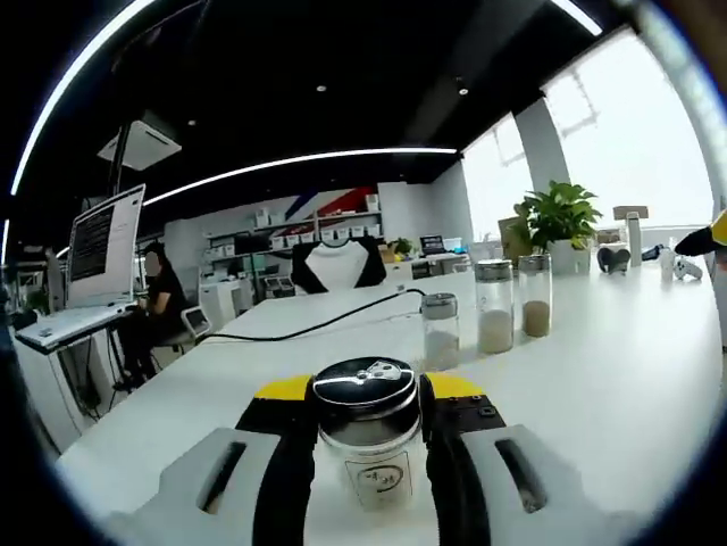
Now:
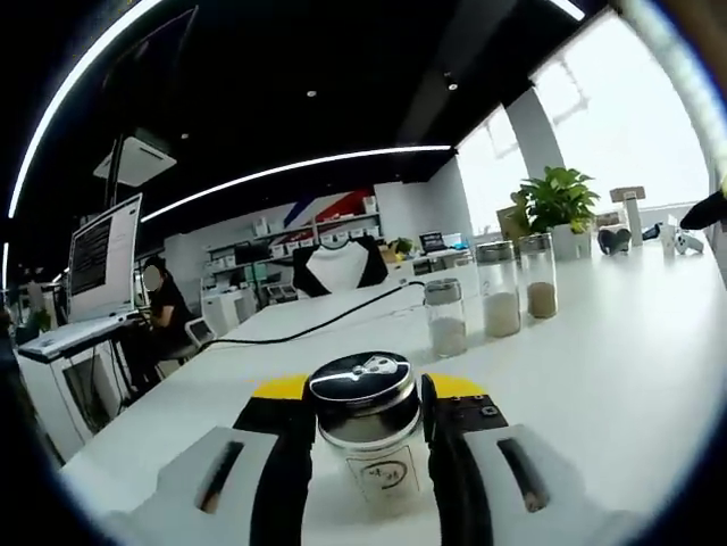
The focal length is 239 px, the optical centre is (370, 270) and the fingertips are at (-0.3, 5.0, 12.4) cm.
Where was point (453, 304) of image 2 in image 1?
[449, 319]
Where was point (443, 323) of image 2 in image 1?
[438, 337]
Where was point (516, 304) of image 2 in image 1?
[510, 322]
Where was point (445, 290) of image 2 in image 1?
[442, 306]
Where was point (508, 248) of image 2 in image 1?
[507, 268]
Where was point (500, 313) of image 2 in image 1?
[494, 330]
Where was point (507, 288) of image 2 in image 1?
[503, 305]
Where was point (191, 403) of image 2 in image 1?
[189, 397]
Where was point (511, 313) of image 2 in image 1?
[505, 331]
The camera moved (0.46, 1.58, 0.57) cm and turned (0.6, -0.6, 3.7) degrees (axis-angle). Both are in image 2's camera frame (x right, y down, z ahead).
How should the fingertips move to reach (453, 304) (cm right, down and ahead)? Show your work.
Same point in image 1: (449, 319)
Lens distortion: too large to triangulate
Depth by eye ≈ 25.8 cm
Right of the camera ≈ 9.4 cm
Down from the camera ≈ 3.8 cm
Offset = (right, down, depth) − fingertips = (9.4, 3.8, 25.8) − (-0.3, 5.0, 12.4) = (9.7, -1.2, 13.4) cm
Would the fingertips close on that exact spot? no
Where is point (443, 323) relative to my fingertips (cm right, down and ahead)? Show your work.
Same point in image 1: (438, 337)
Lens distortion: too large to triangulate
Depth by eye ≈ 26.1 cm
Right of the camera ≈ 8.3 cm
Down from the camera ≈ 6.0 cm
Offset = (right, down, depth) − fingertips = (8.3, 6.0, 26.1) − (-0.3, 5.0, 12.4) = (8.6, 1.0, 13.7) cm
Would the fingertips close on that exact spot? no
